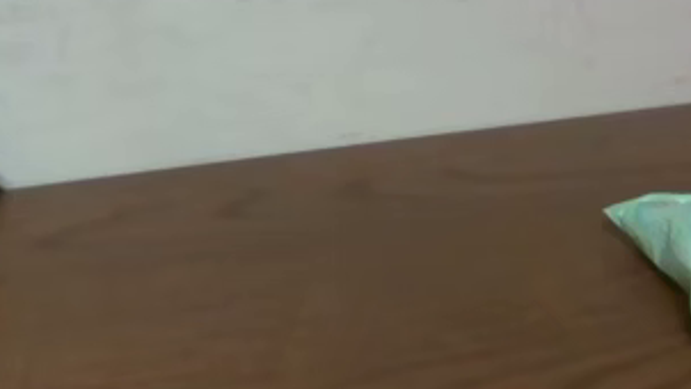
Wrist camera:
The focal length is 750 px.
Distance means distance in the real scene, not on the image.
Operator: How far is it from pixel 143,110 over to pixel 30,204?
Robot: 11.6cm.
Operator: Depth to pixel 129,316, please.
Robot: 41.7cm.
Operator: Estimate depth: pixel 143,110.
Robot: 56.9cm.
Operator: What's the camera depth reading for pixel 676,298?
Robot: 41.1cm.
